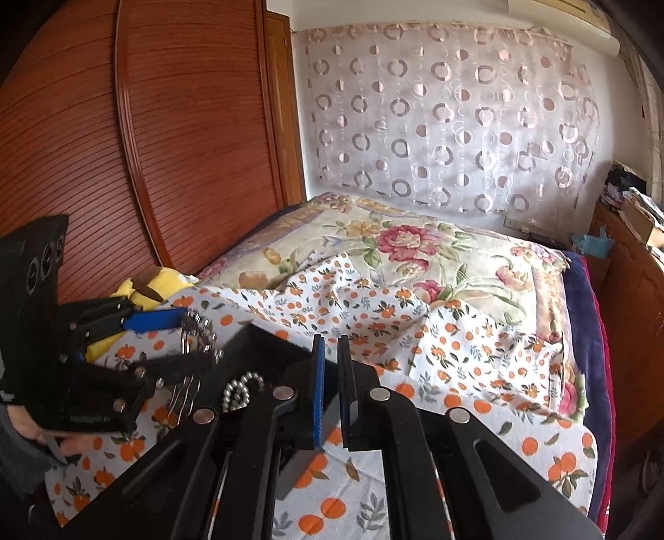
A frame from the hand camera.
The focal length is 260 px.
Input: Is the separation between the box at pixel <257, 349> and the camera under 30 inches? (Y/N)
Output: Y
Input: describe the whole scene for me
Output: It's a bedroom with a bed covered in floral and orange-print fabric, a reddish-brown wooden wardrobe on the left and a ring-patterned curtain on the far wall. In the foreground, black gripper jaws point toward an open black box on the bed, with beaded items at the box. A person's hand is partly visible at the lower left, by the black device.
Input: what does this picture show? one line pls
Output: A black gripper held over a bed with patterned covers and an open black box, in a bedroom with a large wooden wardrobe.
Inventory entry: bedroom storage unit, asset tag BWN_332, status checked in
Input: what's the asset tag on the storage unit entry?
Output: BWN_332
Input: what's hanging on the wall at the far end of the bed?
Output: A pale, sheer curtain with a pattern of rings and dots hangs there.
